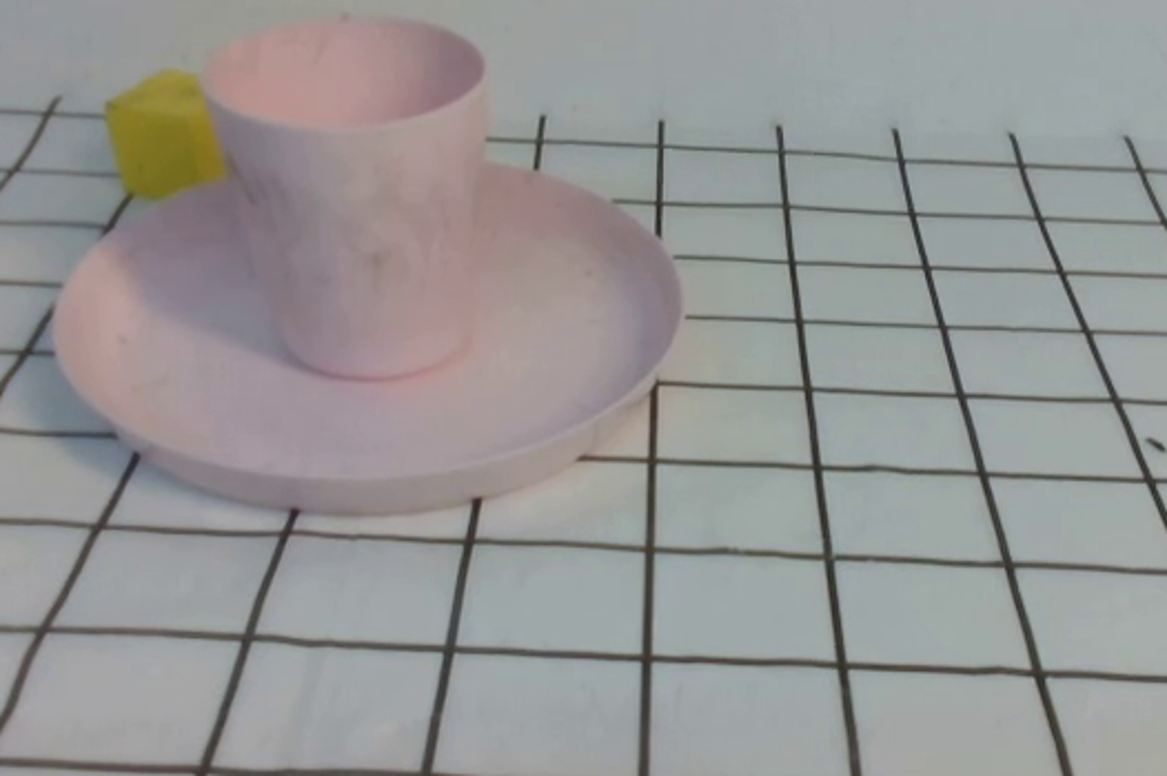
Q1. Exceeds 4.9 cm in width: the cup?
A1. Yes

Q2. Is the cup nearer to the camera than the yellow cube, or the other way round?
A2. cup

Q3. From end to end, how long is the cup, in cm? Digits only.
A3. 10.8

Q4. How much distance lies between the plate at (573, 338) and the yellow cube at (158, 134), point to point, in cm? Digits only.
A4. 17.8

